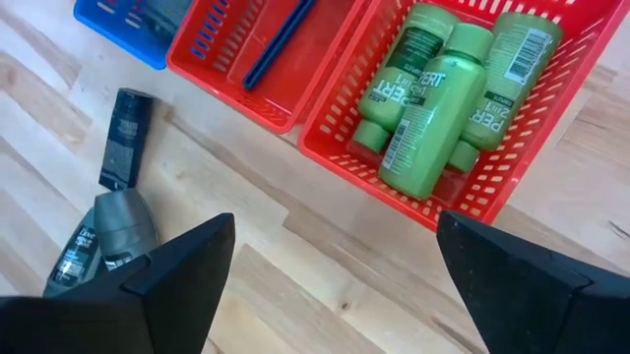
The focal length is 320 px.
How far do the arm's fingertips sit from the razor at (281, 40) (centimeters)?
19.3
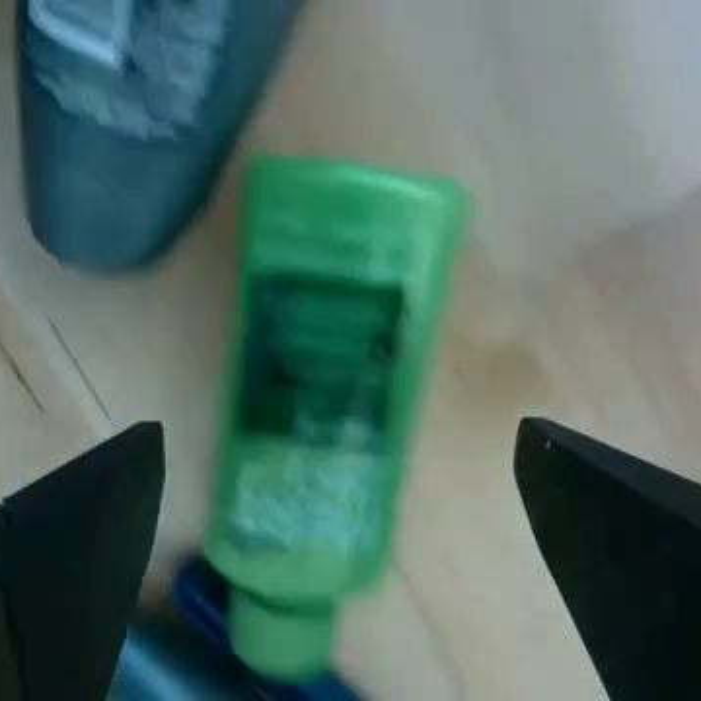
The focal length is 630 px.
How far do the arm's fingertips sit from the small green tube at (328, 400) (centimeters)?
1.2
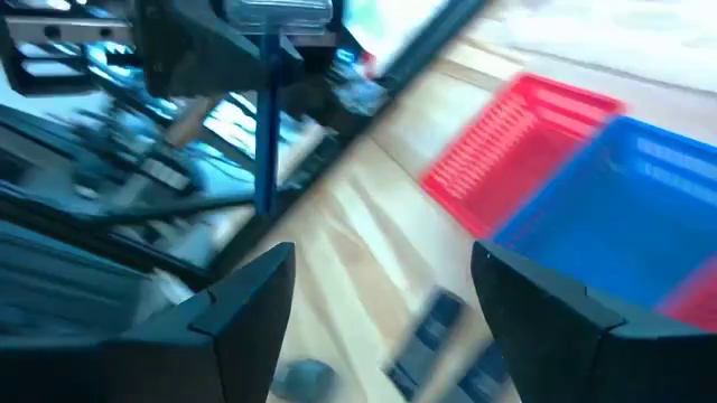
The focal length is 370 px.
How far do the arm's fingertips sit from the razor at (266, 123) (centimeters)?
9.2
